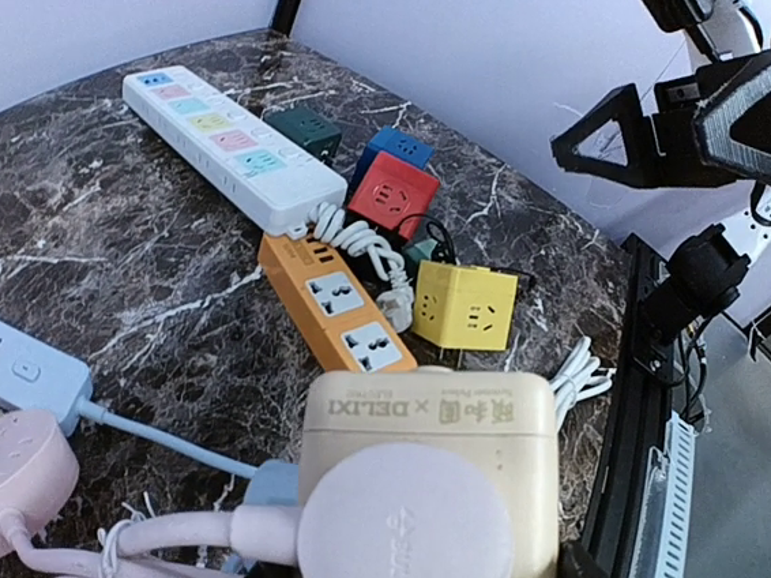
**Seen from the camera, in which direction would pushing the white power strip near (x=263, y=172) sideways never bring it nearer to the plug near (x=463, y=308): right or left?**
Left.

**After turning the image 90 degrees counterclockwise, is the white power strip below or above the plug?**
Below.

